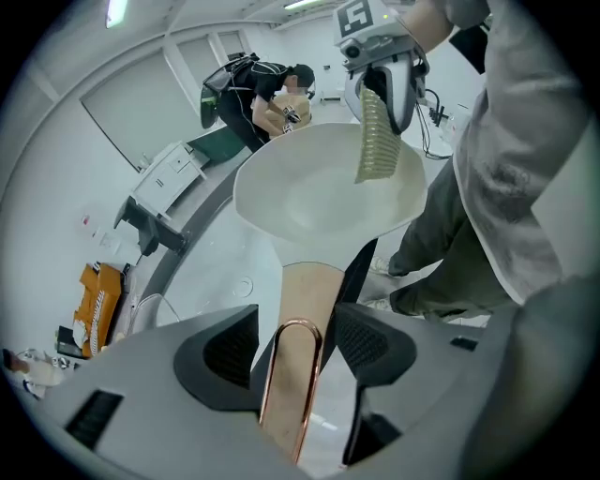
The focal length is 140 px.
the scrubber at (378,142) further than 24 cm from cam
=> No
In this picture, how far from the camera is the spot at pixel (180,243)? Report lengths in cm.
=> Around 30.9 cm.
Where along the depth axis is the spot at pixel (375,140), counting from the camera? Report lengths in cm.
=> I'd estimate 10.3 cm.
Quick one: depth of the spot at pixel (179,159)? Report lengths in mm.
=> Somewhere near 1653 mm.
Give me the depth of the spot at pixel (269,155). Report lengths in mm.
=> Somewhere near 282 mm.
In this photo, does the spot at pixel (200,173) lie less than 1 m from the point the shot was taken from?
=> No
